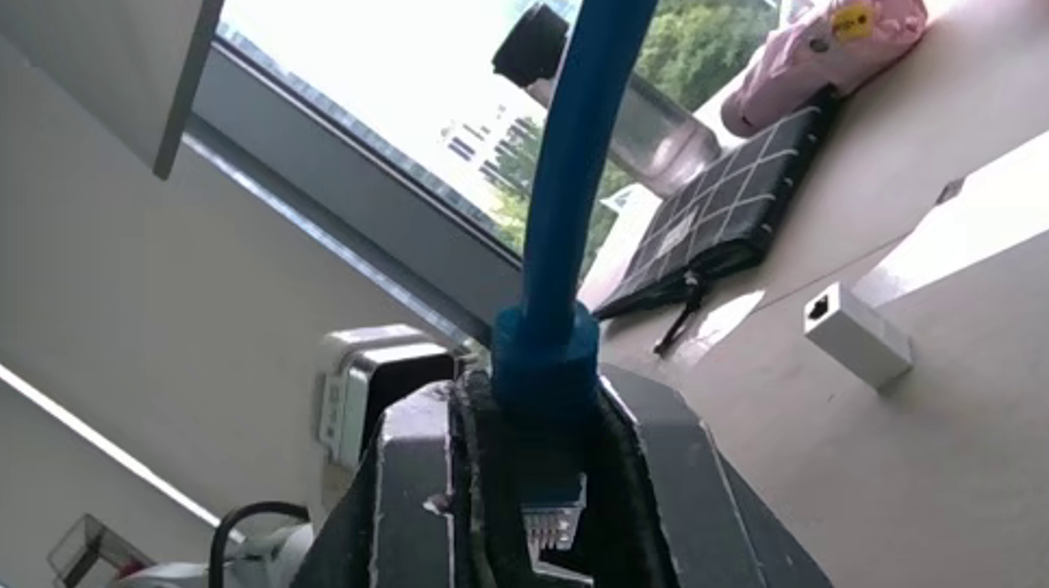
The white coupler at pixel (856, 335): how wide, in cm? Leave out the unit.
2.2
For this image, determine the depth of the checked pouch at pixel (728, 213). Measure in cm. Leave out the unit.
51.7
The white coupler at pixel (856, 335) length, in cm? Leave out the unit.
3.9
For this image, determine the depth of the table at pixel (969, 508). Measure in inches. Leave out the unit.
9.3
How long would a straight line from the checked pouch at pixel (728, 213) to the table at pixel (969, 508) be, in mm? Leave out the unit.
305
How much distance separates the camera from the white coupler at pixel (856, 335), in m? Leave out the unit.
0.297
